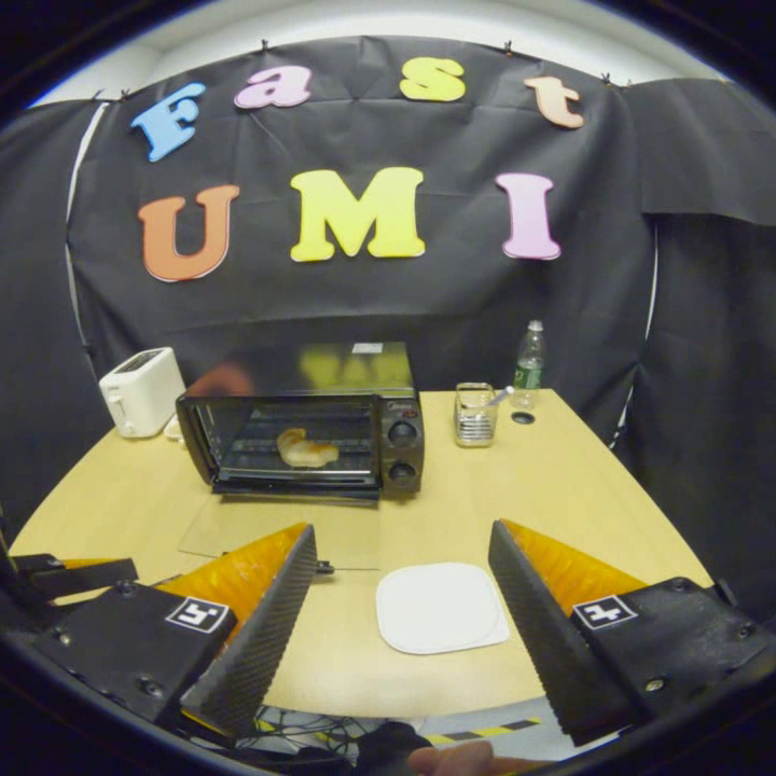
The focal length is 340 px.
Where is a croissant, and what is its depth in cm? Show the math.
Location: (306, 454)
Opposite edges: (278, 447), (336, 447)
Apparent size = 336 − 278 = 58 px
Real size ≈ 9.3 cm
Depth = focal length × real size ÷ apparent size = 340 × 9.3 ÷ 58 = 54.5 cm
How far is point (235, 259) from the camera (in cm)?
78.2
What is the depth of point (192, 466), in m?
0.571
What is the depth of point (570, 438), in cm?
64.9
